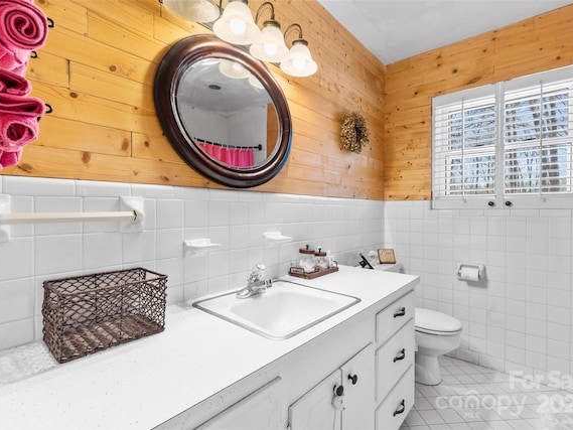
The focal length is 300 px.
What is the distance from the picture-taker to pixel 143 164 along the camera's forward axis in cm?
112

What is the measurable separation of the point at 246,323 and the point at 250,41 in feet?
3.86

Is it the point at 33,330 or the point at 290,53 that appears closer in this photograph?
the point at 33,330

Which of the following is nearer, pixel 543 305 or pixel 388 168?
pixel 543 305

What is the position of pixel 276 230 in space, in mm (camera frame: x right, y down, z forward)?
(-56, 84, 1656)

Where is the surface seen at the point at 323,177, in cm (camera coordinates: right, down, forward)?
(26, -26, 204)

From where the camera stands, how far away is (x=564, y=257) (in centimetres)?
200

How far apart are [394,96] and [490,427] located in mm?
2611

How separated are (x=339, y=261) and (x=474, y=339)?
1.30 meters

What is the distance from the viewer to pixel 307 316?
4.49ft

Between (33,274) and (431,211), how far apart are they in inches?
104

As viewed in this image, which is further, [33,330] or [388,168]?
[388,168]

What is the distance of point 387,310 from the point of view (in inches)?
53.5

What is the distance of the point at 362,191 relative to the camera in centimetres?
249

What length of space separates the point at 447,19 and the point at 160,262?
2579mm

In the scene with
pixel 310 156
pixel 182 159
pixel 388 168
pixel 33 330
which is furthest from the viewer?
pixel 388 168

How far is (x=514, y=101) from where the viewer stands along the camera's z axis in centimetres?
220

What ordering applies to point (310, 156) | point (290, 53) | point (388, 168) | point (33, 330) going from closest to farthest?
point (33, 330) < point (290, 53) < point (310, 156) < point (388, 168)

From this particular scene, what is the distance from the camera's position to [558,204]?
201 centimetres

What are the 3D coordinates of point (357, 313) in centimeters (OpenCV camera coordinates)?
(27, 37, 111)

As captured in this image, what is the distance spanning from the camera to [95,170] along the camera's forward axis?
39.0 inches

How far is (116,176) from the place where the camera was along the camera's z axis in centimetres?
104

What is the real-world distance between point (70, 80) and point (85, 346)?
81 cm
